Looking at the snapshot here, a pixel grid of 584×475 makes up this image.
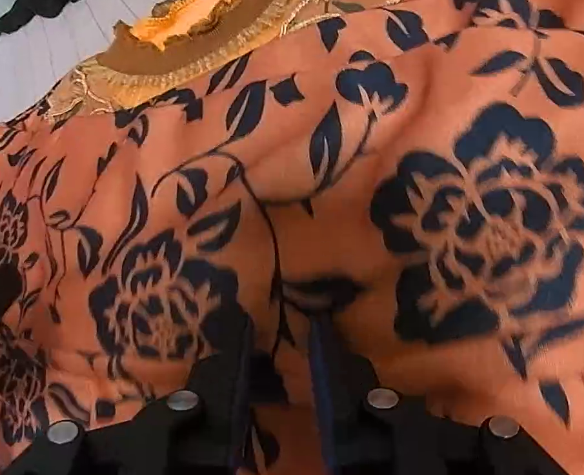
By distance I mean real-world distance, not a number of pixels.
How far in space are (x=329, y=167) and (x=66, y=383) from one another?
0.166m

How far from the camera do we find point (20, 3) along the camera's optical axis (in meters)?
0.461

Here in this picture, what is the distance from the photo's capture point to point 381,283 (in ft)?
0.397

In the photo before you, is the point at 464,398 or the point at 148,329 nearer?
the point at 464,398

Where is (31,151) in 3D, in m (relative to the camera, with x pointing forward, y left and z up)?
(0.235, 0.187, 0.060)

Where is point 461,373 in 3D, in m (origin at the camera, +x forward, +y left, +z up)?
(0.106, -0.051, -0.041)

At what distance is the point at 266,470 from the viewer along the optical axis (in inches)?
4.76

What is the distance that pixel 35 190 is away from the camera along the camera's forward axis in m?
0.214

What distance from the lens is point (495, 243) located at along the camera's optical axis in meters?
0.109

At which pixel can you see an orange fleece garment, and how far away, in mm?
(399, 152), 129 mm

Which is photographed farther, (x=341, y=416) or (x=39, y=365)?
(x=39, y=365)

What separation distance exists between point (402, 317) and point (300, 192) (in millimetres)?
56

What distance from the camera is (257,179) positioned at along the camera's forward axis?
0.489 feet

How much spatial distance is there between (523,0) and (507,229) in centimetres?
9.2

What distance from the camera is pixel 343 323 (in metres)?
0.123

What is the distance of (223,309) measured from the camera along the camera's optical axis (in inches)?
5.43

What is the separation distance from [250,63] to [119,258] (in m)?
0.110

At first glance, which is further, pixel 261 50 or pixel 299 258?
pixel 261 50
